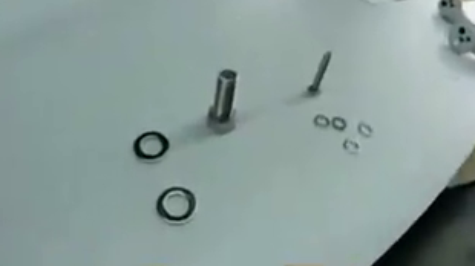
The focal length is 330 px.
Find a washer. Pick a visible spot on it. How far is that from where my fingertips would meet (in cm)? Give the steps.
Where the fingertips would meet: pixel (213, 253), depth ≈ 12.4 cm
Washer: pixel (172, 191), depth ≈ 28.7 cm
Forward = object depth - fingertip depth = 28.7 - 12.4 = 16.3 cm
Right of the fingertips ≈ -4.0 cm
Down from the fingertips ≈ 0.7 cm
Total distance = sqrt(forward^2 + right^2 + down^2) = sqrt(16.3^2 + (-4.0)^2 + 0.7^2) = 16.8 cm
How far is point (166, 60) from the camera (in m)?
0.397
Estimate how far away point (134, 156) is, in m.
0.307
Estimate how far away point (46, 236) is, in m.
0.246
